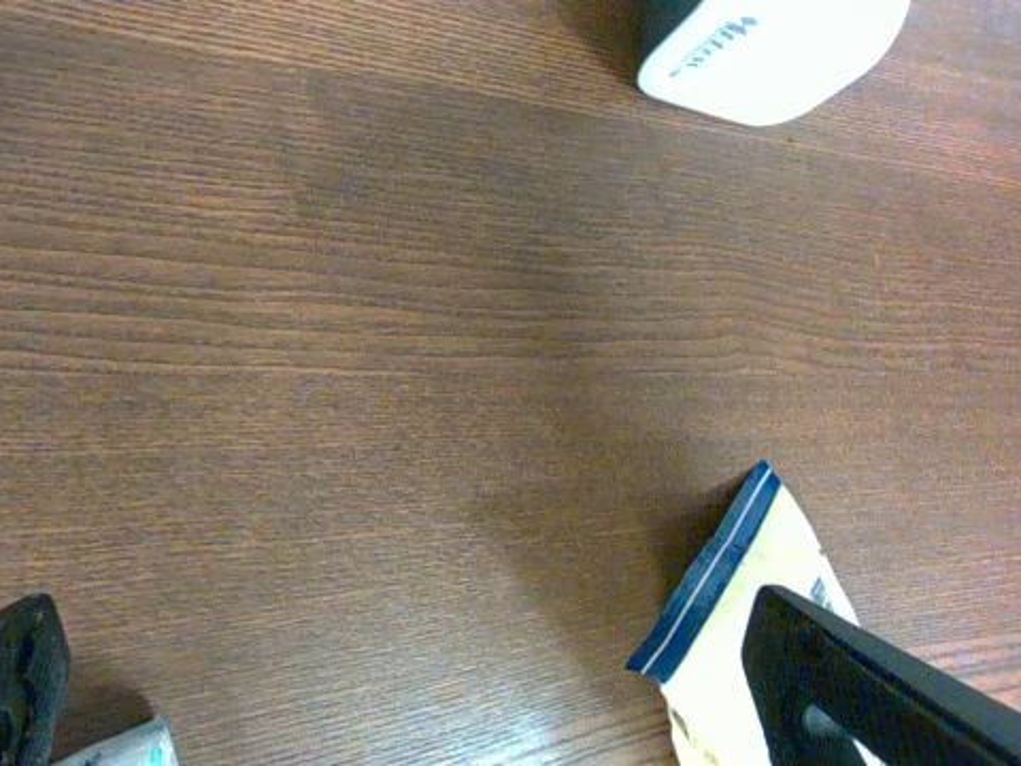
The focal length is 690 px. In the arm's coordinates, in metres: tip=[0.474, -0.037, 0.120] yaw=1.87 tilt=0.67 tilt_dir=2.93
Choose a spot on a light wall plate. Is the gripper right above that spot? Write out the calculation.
Light wall plate: pixel (751, 60)
Where the gripper would land: (254, 536)
Gap right in the image ≈ 0.180 m
Gap up in the image ≈ 0.179 m
Image right, in the arm's axes = (cos(yaw), sin(yaw)) = (cos(1.87), sin(1.87)) = (-0.295, 0.956)
Image up, in the arm's axes = (-sin(yaw), cos(yaw)) = (-0.956, -0.295)
Move = gap right × image right + gap up × image up = 0.180 × (-0.295, 0.956) + 0.179 × (-0.956, -0.295) = (-0.224, 0.119) m
Goal = tip + move = (0.474, -0.037) + (-0.224, 0.119) = (0.250, 0.082) m
Length of the move = √((-0.224)² + 0.119²) = 0.254 m
Lined up (within 0.02 m)? 0.254 ≥ 0.02, so no
